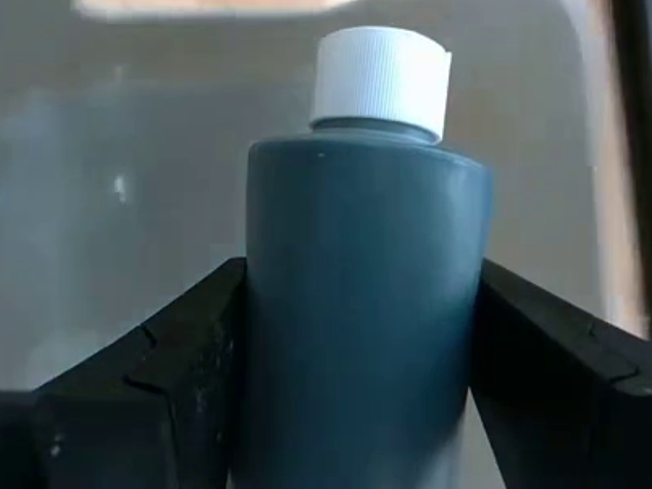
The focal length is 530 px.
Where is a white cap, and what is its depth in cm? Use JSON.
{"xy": [383, 66], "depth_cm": 8.8}
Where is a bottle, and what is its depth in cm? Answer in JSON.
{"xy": [368, 204], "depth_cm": 8.1}
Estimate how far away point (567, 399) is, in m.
0.072
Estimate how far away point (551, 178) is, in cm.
22.2
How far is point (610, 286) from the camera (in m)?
0.241
